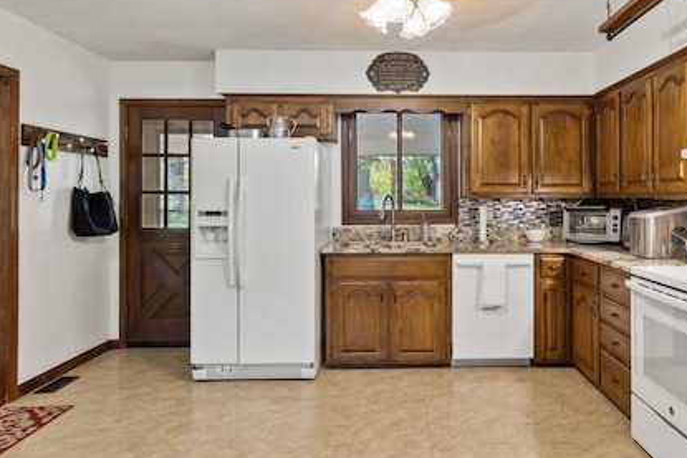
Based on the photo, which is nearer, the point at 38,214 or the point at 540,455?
the point at 540,455

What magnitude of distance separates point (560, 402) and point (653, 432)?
773 millimetres

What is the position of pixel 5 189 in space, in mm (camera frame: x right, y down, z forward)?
(-2046, -255, 3568)

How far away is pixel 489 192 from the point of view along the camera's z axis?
162 inches

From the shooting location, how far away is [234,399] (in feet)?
11.6

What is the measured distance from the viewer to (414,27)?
2519 mm

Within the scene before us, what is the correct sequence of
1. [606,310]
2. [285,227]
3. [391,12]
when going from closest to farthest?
[391,12], [606,310], [285,227]

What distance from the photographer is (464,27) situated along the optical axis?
347 cm

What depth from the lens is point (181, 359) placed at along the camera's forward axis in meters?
4.43

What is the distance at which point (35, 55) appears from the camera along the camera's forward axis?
12.5 feet

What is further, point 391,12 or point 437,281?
point 437,281

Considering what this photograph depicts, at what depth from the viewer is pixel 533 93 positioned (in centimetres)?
407

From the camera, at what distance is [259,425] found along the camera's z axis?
311 centimetres

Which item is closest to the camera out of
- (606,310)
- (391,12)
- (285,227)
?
(391,12)

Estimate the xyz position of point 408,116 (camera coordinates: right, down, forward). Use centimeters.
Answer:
(55, -95, 446)

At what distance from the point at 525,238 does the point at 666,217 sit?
1376mm

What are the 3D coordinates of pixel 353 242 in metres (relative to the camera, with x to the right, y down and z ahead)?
(0.09, 0.10, 4.53)

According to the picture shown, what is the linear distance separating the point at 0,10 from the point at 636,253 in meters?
4.16

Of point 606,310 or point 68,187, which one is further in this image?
point 68,187

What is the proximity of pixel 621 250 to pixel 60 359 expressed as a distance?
400 cm

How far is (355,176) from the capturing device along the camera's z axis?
4.55 m

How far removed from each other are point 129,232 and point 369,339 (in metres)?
2.26

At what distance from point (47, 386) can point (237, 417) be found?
59.3 inches
